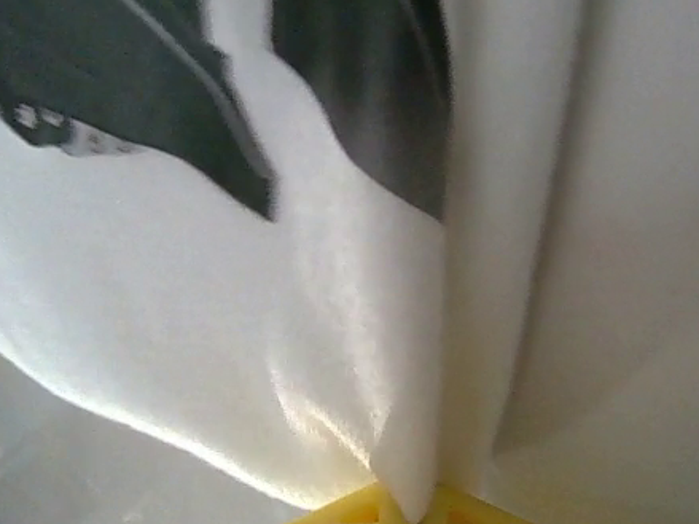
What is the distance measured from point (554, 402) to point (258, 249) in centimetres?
4.8

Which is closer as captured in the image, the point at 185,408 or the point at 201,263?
the point at 201,263

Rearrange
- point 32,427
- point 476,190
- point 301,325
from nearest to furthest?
point 476,190 < point 301,325 < point 32,427

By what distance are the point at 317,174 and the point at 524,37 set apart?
30 millimetres

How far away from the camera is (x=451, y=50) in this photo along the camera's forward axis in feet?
0.212

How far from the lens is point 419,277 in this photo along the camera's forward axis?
0.078 meters

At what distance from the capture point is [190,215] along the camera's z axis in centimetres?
10.2

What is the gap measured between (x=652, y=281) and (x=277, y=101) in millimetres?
49

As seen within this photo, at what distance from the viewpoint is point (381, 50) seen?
67 millimetres

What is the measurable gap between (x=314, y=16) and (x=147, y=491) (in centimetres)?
14.7

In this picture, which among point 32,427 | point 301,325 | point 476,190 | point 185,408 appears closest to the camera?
point 476,190

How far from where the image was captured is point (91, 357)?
0.136 meters

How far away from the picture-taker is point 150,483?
17.1cm

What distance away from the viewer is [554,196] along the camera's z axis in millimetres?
68

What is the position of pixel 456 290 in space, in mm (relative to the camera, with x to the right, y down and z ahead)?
(14, 4, 79)

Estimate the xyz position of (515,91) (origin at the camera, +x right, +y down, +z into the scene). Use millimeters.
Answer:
(17, -18, 64)

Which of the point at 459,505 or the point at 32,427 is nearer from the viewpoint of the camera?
the point at 459,505

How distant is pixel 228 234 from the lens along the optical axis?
0.324ft

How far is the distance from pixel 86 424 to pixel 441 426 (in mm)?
132

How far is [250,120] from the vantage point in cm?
8.3

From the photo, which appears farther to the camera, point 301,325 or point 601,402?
point 301,325

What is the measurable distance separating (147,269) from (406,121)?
64mm

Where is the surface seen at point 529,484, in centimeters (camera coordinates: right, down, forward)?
(2.5, 3.1, 8.5)
